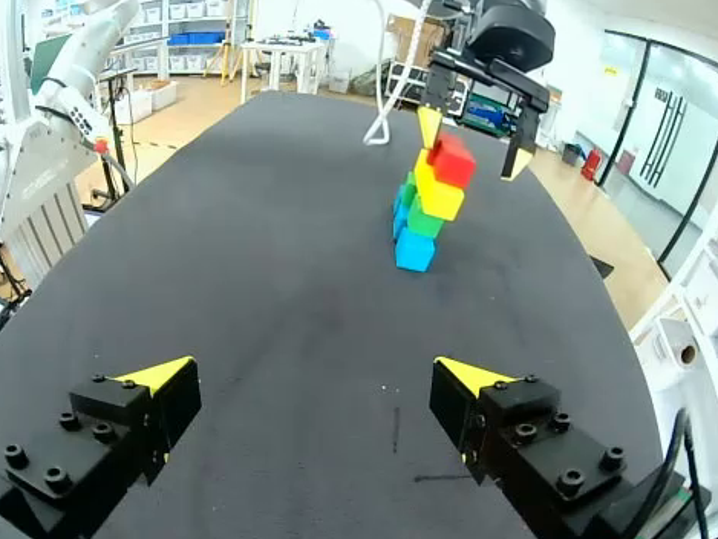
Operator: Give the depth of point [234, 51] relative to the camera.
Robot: 3.551 meters
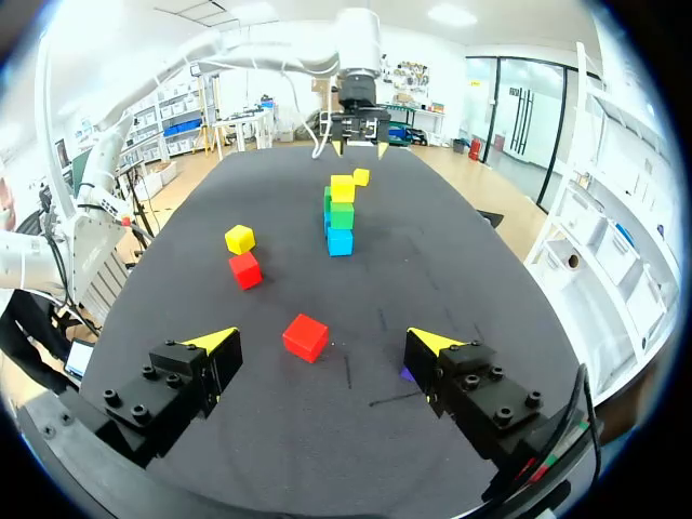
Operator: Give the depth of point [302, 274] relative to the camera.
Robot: 0.289 meters
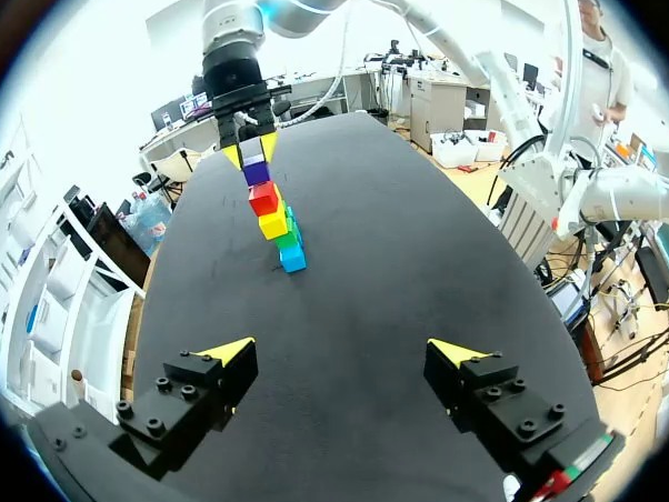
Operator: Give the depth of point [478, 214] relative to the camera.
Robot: 0.371 meters
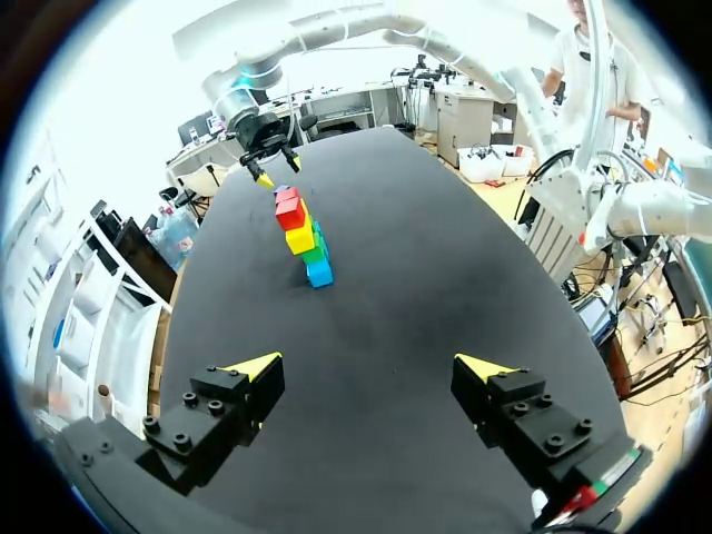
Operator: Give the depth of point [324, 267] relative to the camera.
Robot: 0.330 meters
